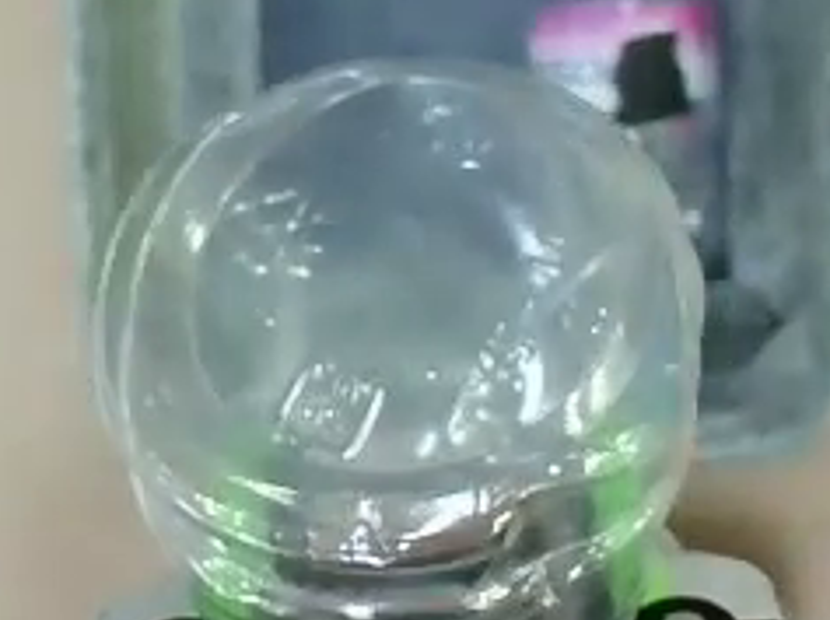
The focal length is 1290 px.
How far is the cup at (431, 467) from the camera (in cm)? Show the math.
Actual size: about 4.6 cm
Opposite edges: (189, 572), (697, 353)
Size in the image = sqrt((697 - 189)^2 + (572 - 353)^2) = 553 px
Distance = focal length * actual size / size in the image = 1290 * 4.6 / 553 = 10.7 cm
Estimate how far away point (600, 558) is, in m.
0.100
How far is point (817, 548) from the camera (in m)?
0.398
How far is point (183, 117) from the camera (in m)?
0.434
